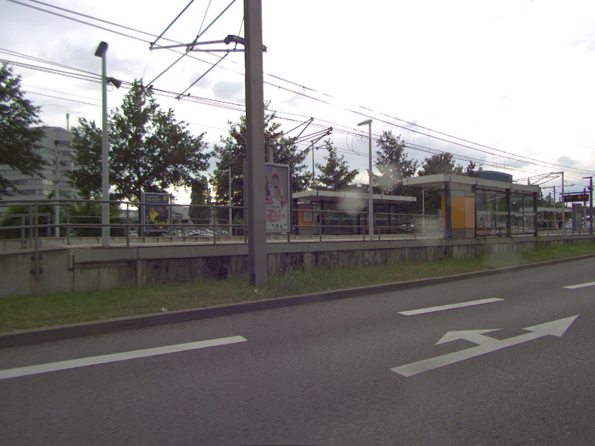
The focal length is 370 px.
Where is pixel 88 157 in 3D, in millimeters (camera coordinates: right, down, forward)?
(-17498, -5298, 30044)

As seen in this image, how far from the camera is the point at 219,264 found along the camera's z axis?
8.93 m

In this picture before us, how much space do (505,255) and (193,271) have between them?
12773 mm

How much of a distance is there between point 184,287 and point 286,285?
2.09 metres

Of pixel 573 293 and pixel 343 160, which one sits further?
pixel 343 160

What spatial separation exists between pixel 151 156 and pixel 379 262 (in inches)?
862

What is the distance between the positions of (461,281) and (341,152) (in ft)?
122

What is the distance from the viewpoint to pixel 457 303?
710 centimetres

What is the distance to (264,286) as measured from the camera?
24.7ft

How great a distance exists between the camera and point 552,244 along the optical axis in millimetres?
21372

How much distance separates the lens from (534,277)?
10.8m

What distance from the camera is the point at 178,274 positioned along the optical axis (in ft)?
26.9

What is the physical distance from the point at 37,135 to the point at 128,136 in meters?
8.80

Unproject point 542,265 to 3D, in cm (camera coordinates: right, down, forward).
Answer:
(898, 150, 1381)

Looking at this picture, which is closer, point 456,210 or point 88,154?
point 456,210

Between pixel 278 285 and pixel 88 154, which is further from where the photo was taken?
pixel 88 154

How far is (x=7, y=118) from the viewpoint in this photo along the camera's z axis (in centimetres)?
2494

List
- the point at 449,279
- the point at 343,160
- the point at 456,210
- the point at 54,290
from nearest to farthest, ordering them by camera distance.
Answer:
the point at 54,290 < the point at 449,279 < the point at 456,210 < the point at 343,160

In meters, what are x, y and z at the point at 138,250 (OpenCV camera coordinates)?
(-3.40, 0.57, 7.68)

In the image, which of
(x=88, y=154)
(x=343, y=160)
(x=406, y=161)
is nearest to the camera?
(x=88, y=154)

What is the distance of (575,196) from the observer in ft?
95.8

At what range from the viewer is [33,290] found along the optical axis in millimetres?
6202

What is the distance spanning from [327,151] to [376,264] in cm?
3581
